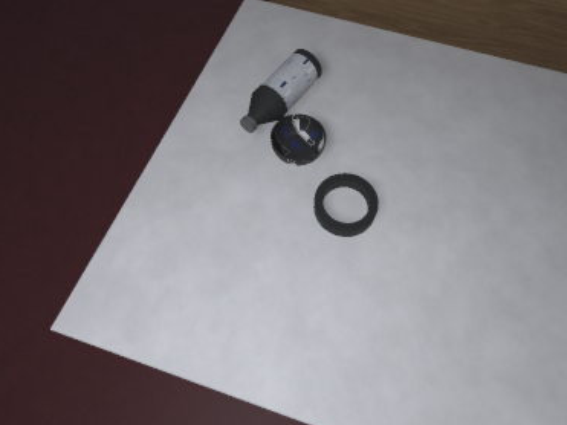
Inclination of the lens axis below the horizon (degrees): 66
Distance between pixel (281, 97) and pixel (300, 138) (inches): 3
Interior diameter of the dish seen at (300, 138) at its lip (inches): 4
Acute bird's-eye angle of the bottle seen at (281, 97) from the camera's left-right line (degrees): 53
